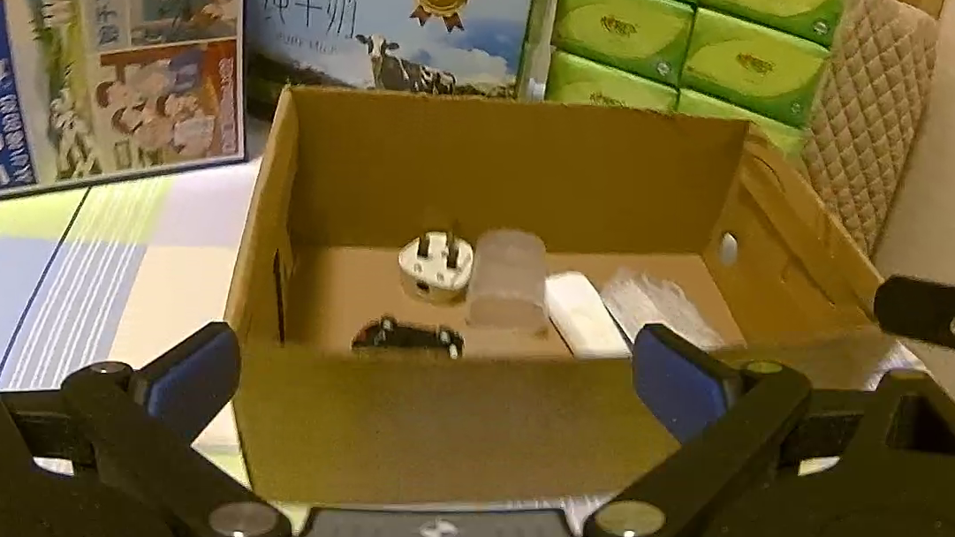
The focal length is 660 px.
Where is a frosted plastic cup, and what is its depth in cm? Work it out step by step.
Position in the image: (510, 262)
Edges: (470, 281), (545, 281)
Size in the image = 545 - 470 = 75 px
True size ~ 5.1 cm
Depth = focal length * true size / size in the image = 660 * 5.1 / 75 = 44.9 cm
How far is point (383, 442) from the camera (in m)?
0.269
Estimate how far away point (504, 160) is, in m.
0.441
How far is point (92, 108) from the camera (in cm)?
45.9
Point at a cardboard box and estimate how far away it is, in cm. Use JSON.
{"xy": [613, 190], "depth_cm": 46.2}
